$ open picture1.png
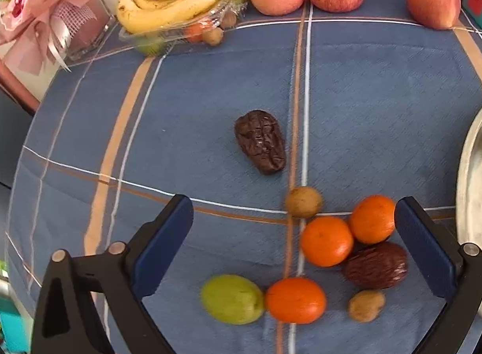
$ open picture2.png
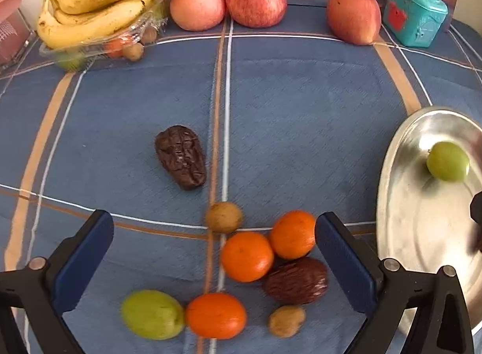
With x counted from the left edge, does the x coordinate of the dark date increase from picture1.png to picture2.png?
no
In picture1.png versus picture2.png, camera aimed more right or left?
left
